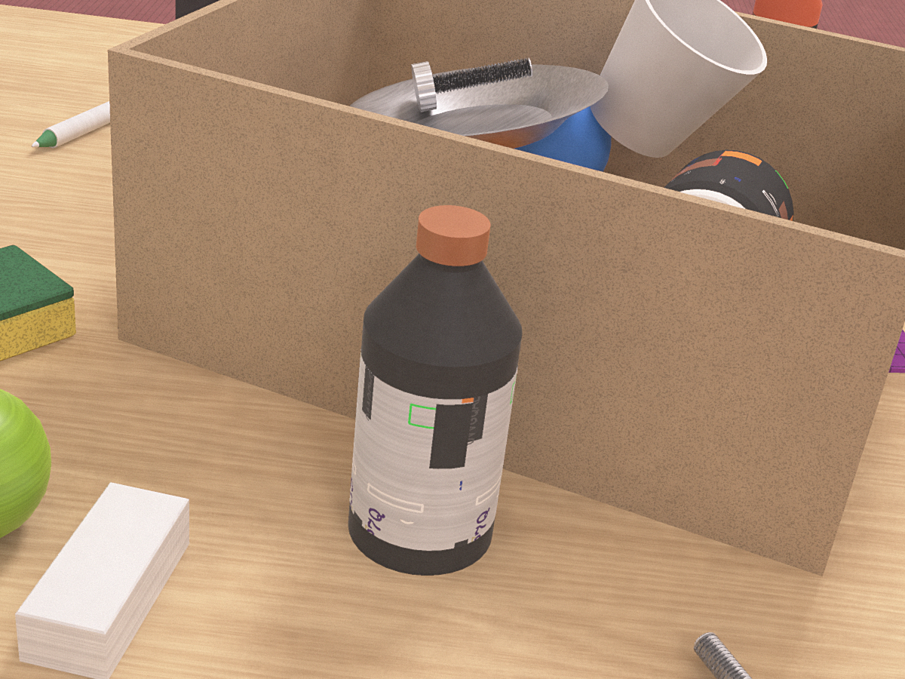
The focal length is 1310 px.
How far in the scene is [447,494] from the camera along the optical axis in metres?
0.577

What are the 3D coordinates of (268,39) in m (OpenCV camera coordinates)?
(-0.111, -0.180, 0.790)

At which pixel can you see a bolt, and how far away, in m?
(462, 79), 0.784 m

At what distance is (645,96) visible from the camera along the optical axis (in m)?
0.760

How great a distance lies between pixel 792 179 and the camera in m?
0.851

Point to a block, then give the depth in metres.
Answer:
(103, 582), 0.537 metres

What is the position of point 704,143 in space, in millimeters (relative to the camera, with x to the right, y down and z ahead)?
(166, -129, 864)

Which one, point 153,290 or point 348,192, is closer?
point 348,192

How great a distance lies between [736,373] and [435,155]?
170 mm

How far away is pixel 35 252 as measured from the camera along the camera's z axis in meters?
0.820

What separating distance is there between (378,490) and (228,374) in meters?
0.172

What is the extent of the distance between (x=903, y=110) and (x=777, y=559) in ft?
1.056

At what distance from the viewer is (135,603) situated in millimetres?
542

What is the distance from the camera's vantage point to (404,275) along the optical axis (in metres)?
0.555

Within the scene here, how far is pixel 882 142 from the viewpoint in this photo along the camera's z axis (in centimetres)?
81.8

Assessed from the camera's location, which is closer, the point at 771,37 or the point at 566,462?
the point at 566,462

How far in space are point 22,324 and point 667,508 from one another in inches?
14.02

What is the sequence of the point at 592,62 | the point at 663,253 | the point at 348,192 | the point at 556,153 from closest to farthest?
1. the point at 663,253
2. the point at 348,192
3. the point at 556,153
4. the point at 592,62

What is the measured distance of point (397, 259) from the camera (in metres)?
0.643
